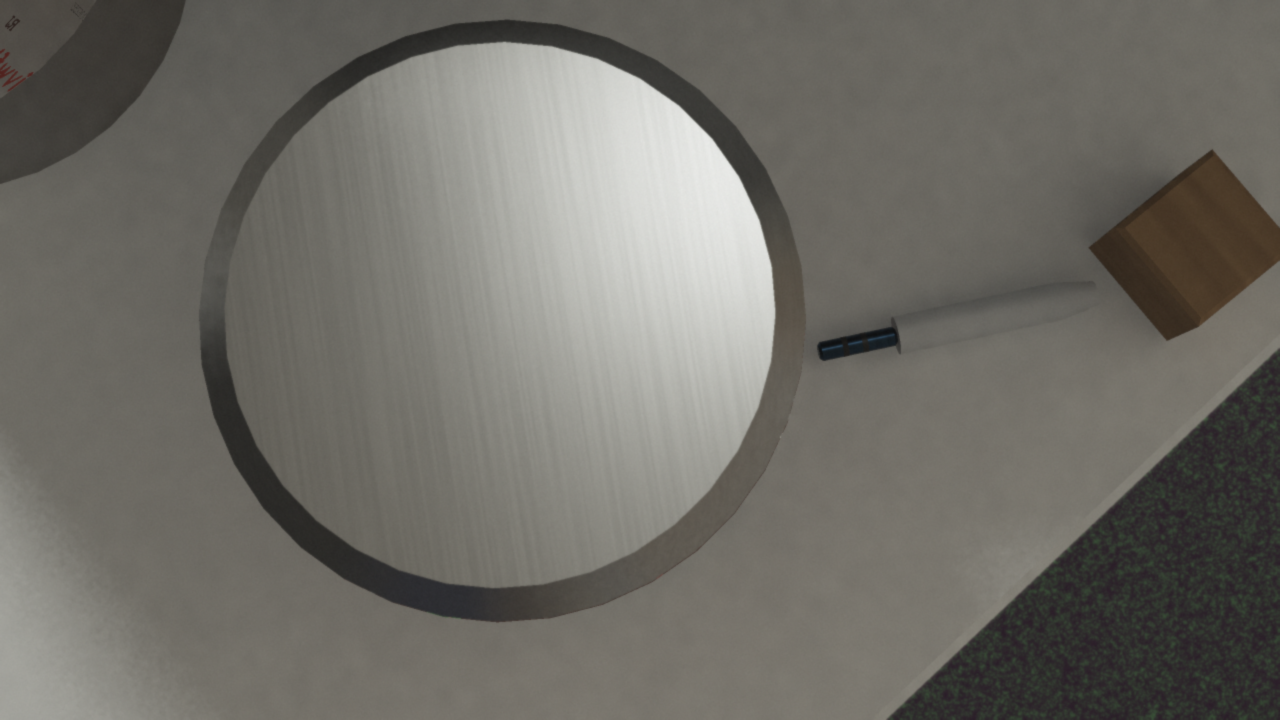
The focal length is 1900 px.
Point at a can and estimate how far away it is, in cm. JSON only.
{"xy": [502, 320], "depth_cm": 22.8}
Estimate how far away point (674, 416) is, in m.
0.226
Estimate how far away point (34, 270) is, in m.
0.340
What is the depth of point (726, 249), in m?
0.228
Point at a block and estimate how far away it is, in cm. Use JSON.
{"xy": [1190, 247], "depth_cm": 31.8}
